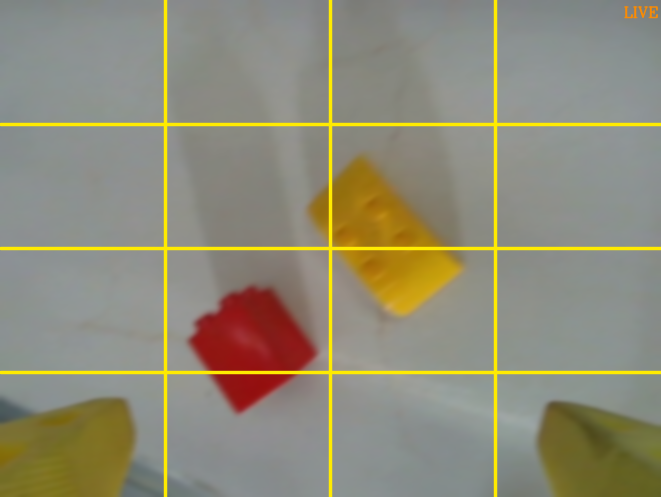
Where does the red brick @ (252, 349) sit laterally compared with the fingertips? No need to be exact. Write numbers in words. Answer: three centimetres left
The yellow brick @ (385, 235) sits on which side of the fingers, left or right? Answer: right
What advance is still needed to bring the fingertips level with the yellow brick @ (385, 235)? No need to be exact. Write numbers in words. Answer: eight centimetres
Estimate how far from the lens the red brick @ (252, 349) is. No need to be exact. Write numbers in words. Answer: eighteen centimetres
